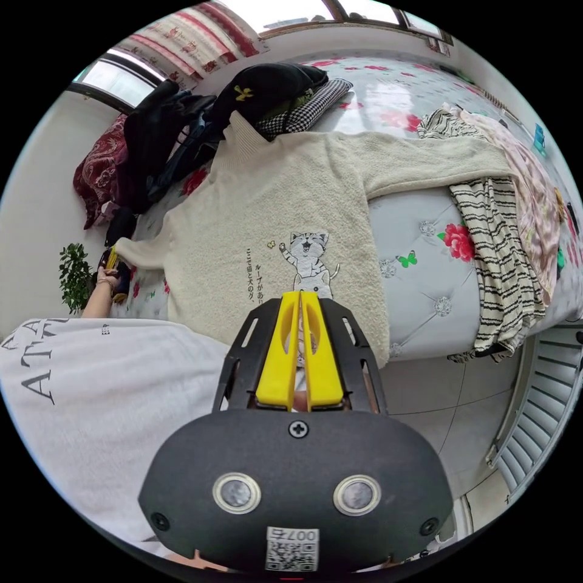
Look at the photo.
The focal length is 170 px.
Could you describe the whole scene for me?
A fuzzy beige sweater with a cartoon cat on it is spread out on a pale, flower-patterned surface, with dark clothes piled behind it and striped and pink fabrics to the right. A black gripper with yellow jaws is in the foreground, and a person in a white printed shirt is at the left, with a hand near one sleeve. There are windows and a red and white patterned curtain in the background, and a green plant at the left.
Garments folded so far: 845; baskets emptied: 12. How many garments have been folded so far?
So far, 845 garments have been folded.
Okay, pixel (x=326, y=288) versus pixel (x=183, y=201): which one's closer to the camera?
pixel (x=326, y=288)
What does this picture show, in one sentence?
It shows a gripper with yellow jaws in front of a light knit sweater laid out among other clothes in a bright room.
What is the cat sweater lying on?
A flower-patterned bed
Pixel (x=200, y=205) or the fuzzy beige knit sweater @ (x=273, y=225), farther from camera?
pixel (x=200, y=205)
